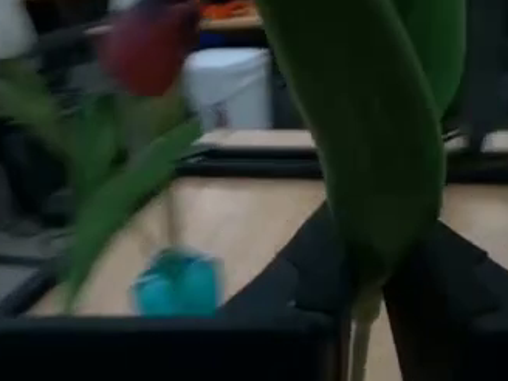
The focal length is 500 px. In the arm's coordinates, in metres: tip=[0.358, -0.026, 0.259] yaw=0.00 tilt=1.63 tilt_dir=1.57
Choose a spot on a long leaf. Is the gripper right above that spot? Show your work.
Long leaf: at (349, 65)
Going straight down, the gripper lands at: (373, 218)
Error right in the image ≈ -0.005 m
Error up in the image ≈ -0.021 m, after correcting for the viewing angle (in raw pixels, the point is above the landing spot)
Image right, in the arm's axes = (cos(yaw), sin(yaw)) = (cos(0.00), sin(0.00)) = (1.000, 0.000)
Image up, in the arm's axes = (-sin(yaw), cos(yaw)) = (0.000, 1.000)
Move = error right * image right + error up * image up = -0.005 * (1.000, 0.000) + (-0.021) * (0.000, 1.000) = (-0.005, -0.021) m
Goal = tip + move = (0.358, -0.026) + (-0.005, -0.021) = (0.353, -0.047) m
Length of the move = sqrt((-0.005)^2 + (-0.021)^2) = 0.022 m
Lined up (within 0.02 m)? 0.022 >= 0.02, so no
